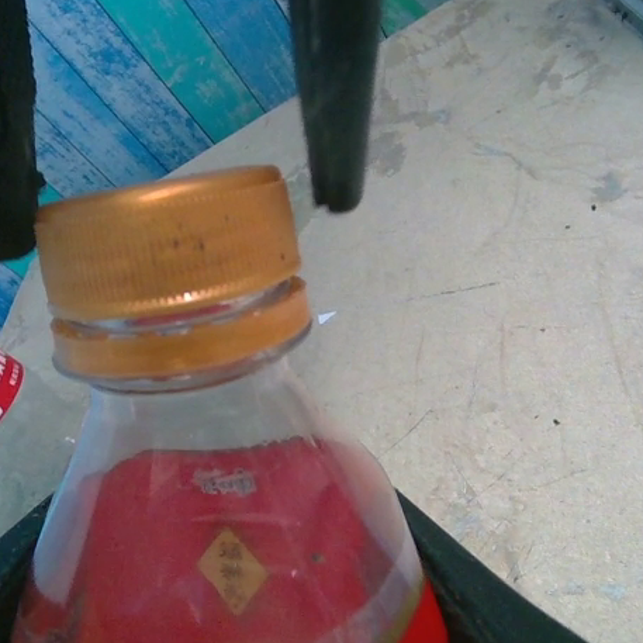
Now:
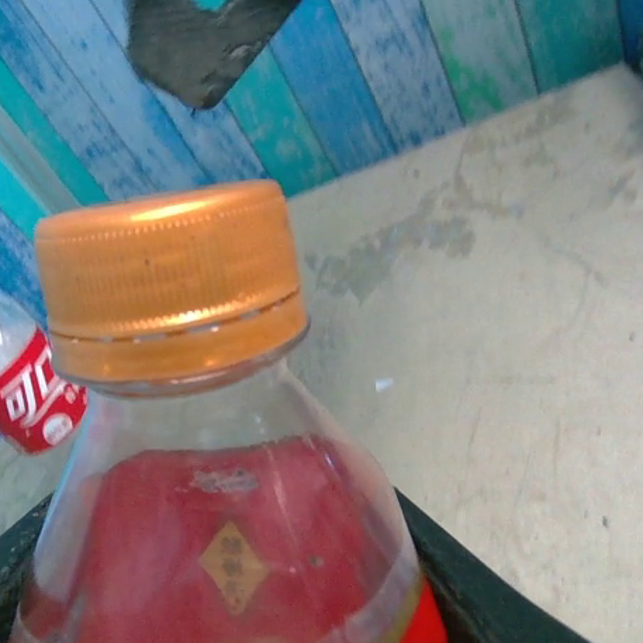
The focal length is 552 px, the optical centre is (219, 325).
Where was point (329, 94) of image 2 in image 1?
[242, 24]
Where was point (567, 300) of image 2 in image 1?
[501, 199]
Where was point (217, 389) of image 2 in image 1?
moved
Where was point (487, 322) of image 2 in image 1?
[424, 236]
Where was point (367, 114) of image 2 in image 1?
[285, 40]
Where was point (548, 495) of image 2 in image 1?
[498, 404]
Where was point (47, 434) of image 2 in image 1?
out of view
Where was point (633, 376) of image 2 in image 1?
[573, 266]
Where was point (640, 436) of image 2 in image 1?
[584, 328]
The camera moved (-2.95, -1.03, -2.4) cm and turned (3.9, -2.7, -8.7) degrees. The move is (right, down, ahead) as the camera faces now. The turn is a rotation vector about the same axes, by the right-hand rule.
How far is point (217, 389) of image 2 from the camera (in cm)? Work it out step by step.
Same point in image 1: it moved, so can't triangulate
Depth ≈ 6.1 cm
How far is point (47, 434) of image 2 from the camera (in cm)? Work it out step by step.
Same point in image 1: out of view, so can't triangulate
Depth ≈ 36.0 cm
